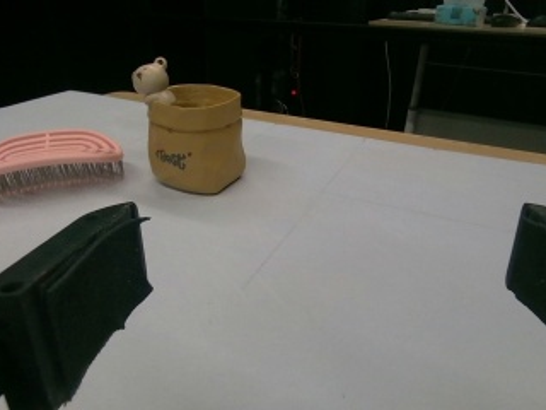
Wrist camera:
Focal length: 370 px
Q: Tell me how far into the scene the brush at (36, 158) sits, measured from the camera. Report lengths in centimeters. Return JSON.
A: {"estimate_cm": 30.1}
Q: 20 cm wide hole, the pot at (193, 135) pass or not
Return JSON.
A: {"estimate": true}
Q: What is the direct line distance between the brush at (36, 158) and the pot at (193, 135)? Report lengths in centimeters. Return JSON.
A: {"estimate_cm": 13.4}
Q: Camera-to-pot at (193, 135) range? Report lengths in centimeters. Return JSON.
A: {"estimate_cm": 28.9}
